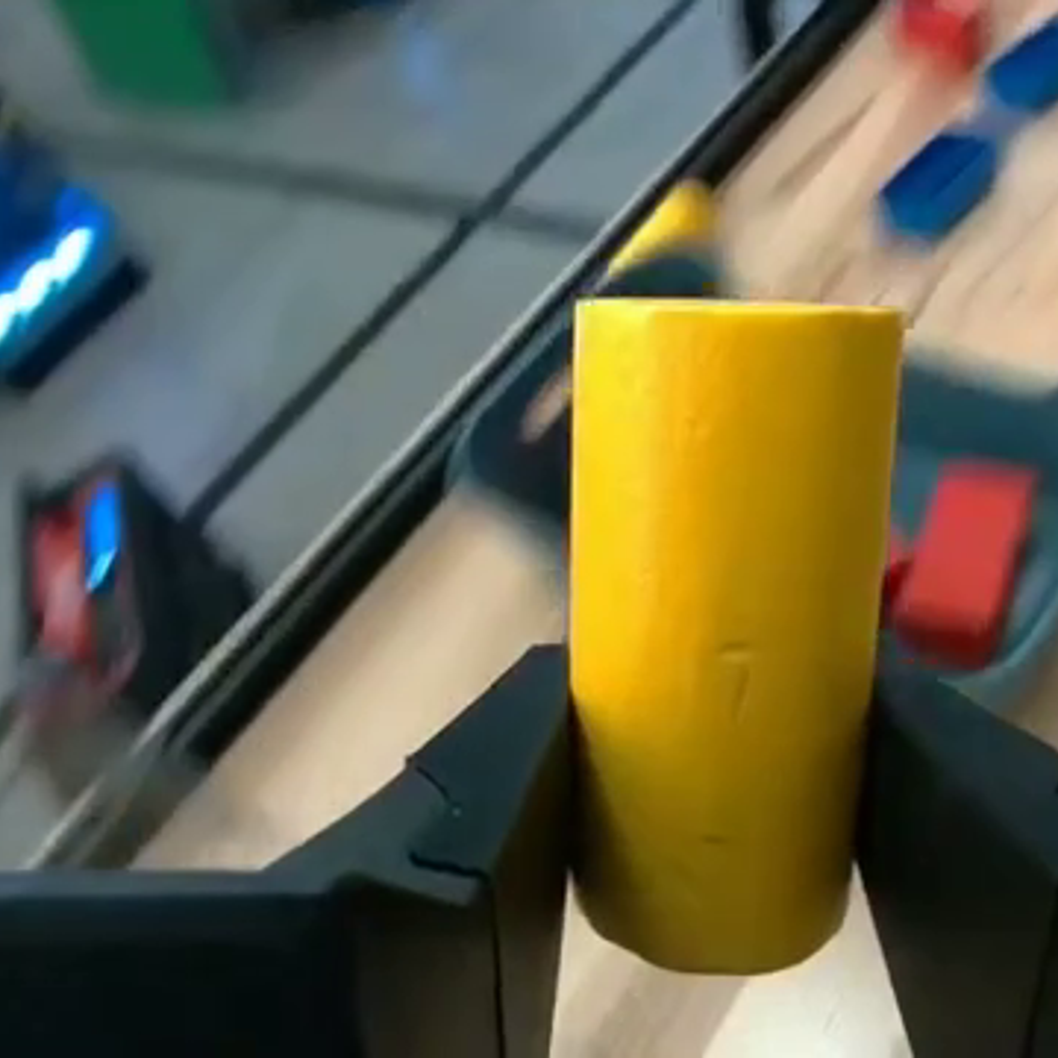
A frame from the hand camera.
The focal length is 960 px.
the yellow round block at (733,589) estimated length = 6 centimeters.
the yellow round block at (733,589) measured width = 3 centimeters.
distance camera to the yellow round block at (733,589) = 8 centimeters.
